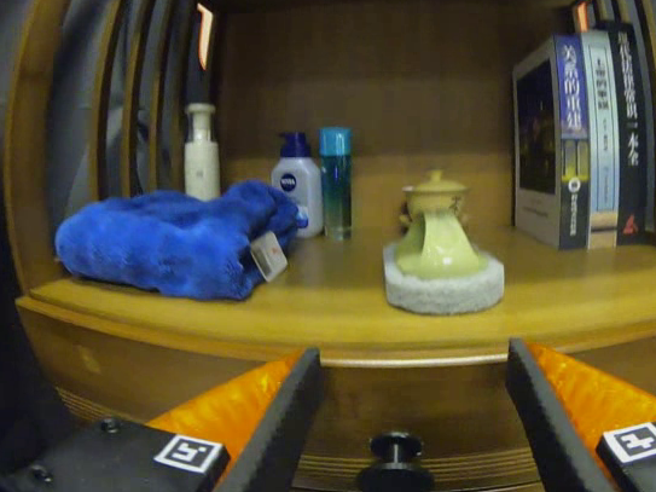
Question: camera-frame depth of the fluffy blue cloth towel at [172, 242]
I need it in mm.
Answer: 251mm

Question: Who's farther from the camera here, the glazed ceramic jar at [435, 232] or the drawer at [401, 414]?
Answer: The glazed ceramic jar

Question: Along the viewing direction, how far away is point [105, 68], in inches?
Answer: 12.0in

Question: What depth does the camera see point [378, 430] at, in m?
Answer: 0.184m

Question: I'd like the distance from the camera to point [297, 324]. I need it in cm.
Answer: 22.5cm

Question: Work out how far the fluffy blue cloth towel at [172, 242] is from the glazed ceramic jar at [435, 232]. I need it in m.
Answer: 0.171m

